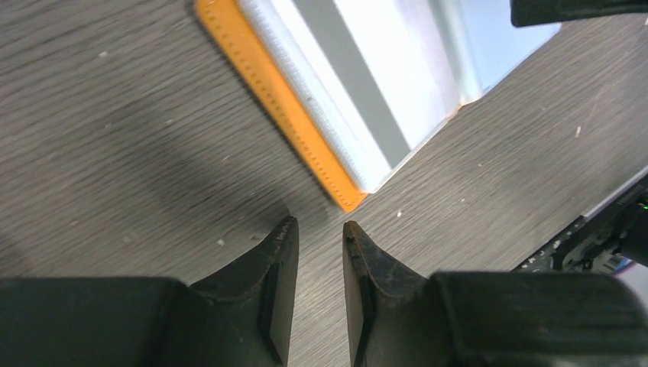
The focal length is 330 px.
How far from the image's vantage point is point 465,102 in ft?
0.51

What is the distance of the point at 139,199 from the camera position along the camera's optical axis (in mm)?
116

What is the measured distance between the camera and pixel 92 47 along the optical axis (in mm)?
94

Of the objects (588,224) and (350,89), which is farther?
(588,224)

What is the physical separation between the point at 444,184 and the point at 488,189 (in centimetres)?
4.2

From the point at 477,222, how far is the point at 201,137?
0.18 metres

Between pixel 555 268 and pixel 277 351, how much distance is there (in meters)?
0.31

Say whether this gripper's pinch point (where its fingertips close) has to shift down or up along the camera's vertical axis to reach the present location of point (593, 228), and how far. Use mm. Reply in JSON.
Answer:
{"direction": "down", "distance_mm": 21}

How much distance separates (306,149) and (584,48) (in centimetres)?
19.1

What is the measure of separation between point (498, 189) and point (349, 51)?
153 mm

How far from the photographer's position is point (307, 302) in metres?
0.18

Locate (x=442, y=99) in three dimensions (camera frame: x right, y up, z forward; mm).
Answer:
(53, 38, 147)

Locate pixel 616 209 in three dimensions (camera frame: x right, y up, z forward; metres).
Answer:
(0.273, -0.023, 0.304)

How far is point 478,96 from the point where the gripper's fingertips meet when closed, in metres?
0.10

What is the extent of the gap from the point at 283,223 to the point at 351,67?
65 mm

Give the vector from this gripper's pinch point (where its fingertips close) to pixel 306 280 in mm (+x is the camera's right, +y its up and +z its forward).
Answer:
(-7, -30, 19)

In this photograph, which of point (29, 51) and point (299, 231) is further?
point (299, 231)

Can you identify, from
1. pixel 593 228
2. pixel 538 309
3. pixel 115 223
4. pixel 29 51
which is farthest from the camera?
pixel 593 228

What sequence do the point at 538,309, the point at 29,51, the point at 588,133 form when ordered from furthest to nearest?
the point at 588,133 > the point at 29,51 > the point at 538,309

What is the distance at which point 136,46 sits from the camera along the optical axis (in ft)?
0.32

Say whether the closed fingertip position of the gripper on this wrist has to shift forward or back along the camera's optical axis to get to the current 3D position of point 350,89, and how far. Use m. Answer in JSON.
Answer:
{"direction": "back", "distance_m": 0.025}

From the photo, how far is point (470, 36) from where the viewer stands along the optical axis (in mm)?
139

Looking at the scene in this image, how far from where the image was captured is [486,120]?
18.3 cm

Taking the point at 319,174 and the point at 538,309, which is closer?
the point at 538,309

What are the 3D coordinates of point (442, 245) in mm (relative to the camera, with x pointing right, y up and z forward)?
(76, -38, 211)

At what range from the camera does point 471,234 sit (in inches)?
8.77

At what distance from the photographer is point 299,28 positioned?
10.7 cm
